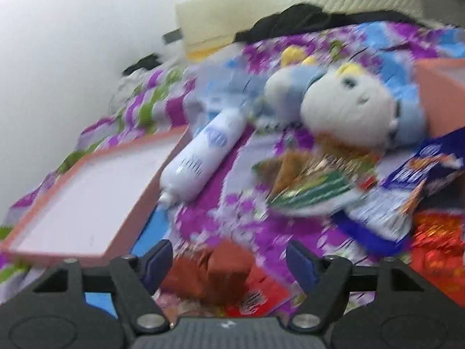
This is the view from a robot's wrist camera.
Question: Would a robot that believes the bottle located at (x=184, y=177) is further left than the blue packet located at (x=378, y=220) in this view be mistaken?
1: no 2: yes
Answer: 1

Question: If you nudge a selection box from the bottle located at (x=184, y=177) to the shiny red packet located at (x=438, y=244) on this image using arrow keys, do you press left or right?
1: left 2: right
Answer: 2

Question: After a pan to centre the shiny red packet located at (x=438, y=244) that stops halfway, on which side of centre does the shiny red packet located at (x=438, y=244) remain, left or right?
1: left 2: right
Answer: 2

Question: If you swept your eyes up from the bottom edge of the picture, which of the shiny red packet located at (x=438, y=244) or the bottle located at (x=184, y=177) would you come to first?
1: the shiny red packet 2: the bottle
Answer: 1

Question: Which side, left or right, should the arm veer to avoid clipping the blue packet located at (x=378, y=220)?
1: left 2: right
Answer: 1

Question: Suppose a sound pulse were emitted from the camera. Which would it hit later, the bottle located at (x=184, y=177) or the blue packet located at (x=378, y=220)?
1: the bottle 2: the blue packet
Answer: 1

